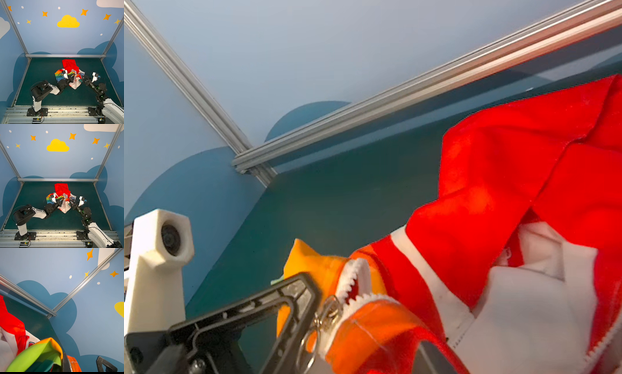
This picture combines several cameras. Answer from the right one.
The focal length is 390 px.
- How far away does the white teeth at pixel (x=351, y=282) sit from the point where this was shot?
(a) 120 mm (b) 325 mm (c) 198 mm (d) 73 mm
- (c) 198 mm
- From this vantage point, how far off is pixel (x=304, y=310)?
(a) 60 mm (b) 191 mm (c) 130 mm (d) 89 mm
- (b) 191 mm
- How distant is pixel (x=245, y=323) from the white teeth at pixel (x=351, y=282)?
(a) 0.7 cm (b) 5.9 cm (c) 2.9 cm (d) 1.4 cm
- (b) 5.9 cm
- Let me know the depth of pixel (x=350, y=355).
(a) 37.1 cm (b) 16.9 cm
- (b) 16.9 cm
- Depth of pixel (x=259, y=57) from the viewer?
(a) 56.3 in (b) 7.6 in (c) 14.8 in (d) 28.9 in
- (d) 28.9 in
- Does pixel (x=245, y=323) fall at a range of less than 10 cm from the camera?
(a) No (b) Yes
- (a) No
